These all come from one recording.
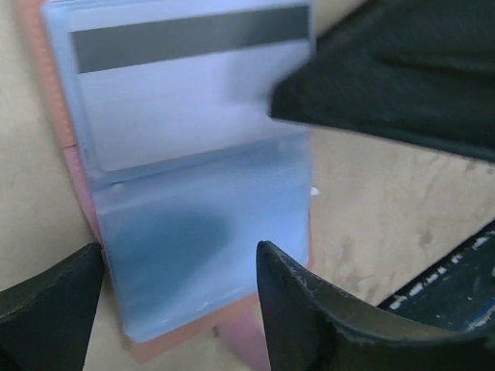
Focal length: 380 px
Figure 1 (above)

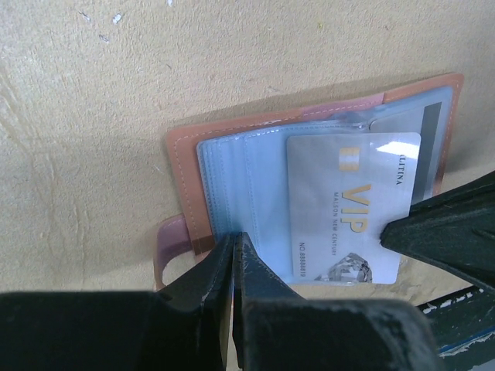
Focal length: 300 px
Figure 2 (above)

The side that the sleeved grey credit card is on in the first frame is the left.
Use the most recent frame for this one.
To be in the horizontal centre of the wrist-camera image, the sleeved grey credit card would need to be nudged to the left.
